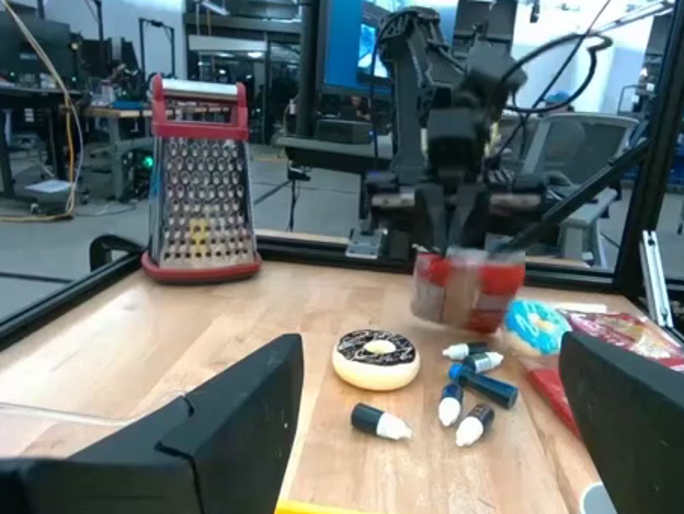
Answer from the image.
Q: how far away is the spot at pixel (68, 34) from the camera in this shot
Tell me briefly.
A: Approximately 426.1 centimetres.
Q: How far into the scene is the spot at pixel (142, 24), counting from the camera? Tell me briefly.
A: 485.0 centimetres.
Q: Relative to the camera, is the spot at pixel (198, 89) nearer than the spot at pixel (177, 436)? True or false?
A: false
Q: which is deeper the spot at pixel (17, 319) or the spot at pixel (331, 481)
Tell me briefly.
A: It's the spot at pixel (17, 319).
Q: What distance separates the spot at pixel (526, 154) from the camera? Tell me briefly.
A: Looks like 161.5 centimetres.
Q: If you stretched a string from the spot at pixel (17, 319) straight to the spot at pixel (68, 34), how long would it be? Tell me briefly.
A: It's about 463.8 centimetres.
